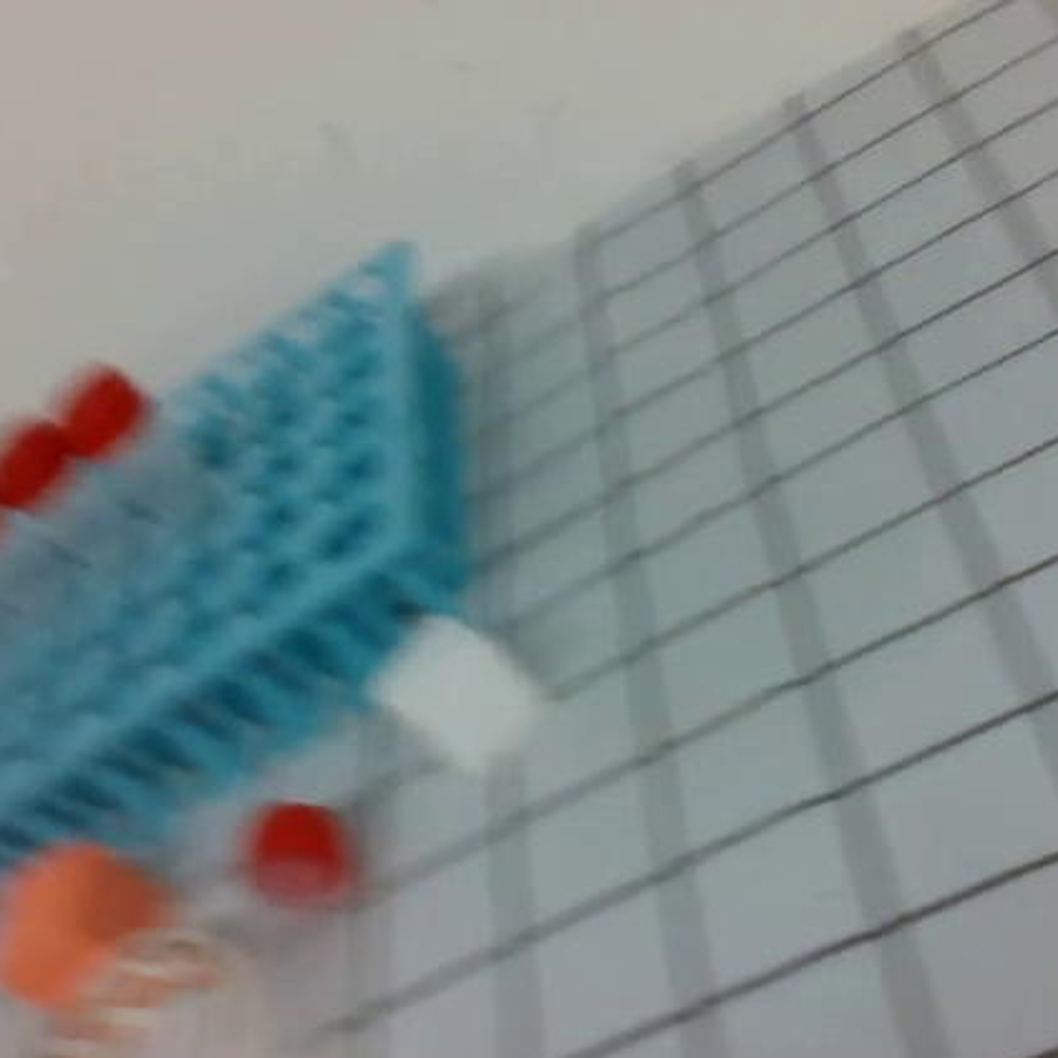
Query: Depth of the red cap located at column 104, row 409 from the viewer? (in centimetres)
Result: The depth is 44.6 centimeters.
Query: Does the red cap located at column 104, row 409 surpass 1 centimeter in width?
Result: yes
